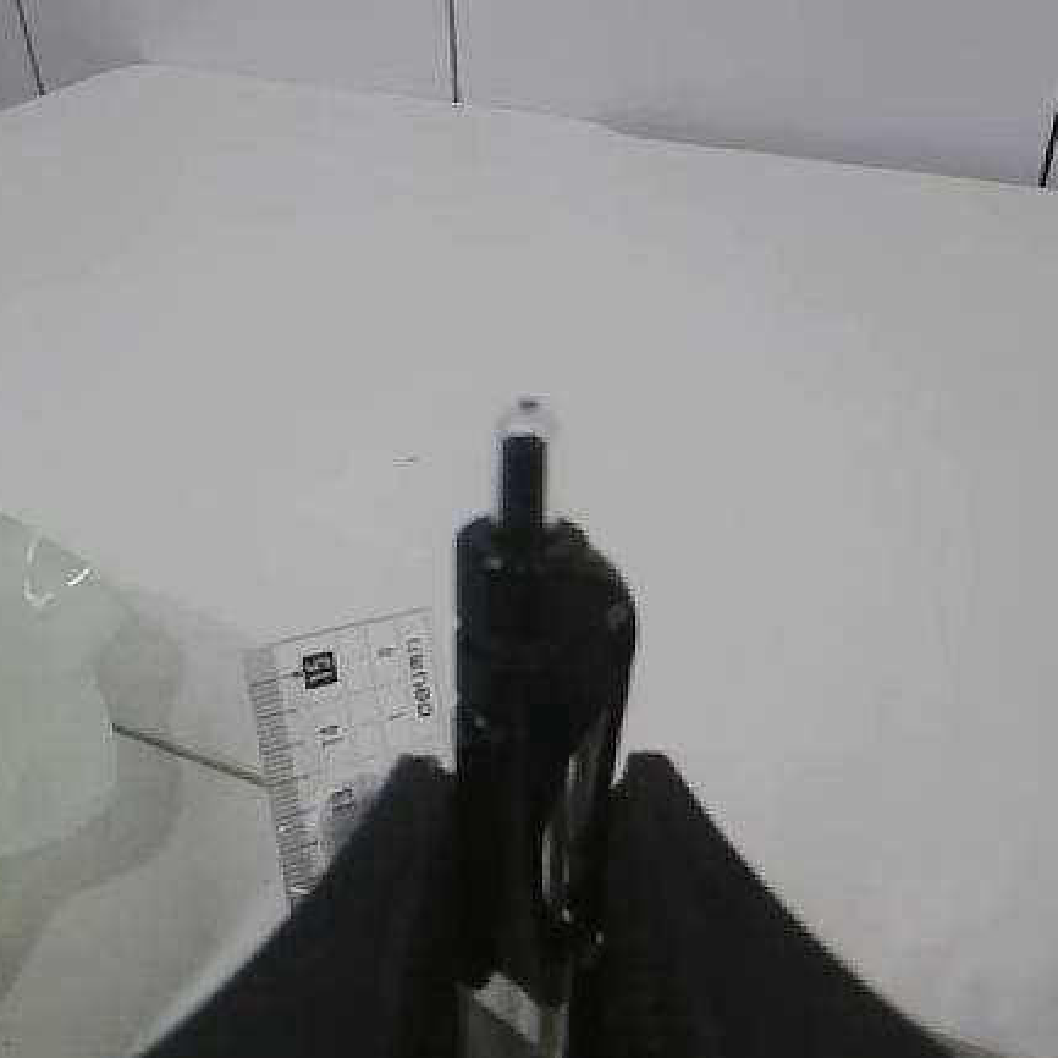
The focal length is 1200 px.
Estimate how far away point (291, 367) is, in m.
0.549
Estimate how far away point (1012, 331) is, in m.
0.559
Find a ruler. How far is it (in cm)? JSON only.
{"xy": [348, 697], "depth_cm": 17.4}
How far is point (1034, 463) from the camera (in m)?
0.468
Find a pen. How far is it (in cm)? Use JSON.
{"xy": [543, 646], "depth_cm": 10.0}
